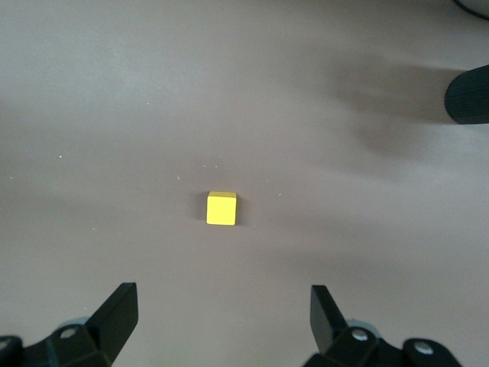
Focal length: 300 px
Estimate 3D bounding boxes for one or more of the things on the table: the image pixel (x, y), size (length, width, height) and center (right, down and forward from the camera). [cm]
1. yellow cube: [221, 206]; [5.2, 5.0, 5.1]; [-4.0, 4.2, 54.0] cm

